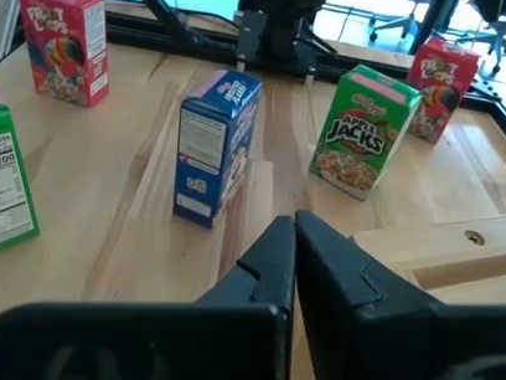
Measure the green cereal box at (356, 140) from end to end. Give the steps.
Real size ≈ 12.7 cm
Opposite edges: (335, 186), (386, 77)
Size in pixels = √((386 - 335)² + (186 - 77)²) = 120 px
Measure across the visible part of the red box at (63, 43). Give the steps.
Real size ≈ 8.2 cm
Opposite edges: (27, 45), (104, 41)
Size in pixels = √((104 - 27)² + (45 - 41)²) = 77 px
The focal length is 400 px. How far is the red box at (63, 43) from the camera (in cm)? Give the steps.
Depth = focal length × real size / size in pixels = 400 × 8.2 / 77 = 42.6 cm
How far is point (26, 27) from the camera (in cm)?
42.8
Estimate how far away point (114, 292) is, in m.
0.30
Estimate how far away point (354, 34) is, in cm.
319.0
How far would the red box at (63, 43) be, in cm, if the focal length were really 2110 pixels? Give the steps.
Depth = focal length × real size / size in pixels = 2110 × 8.2 / 77 = 224.7 cm
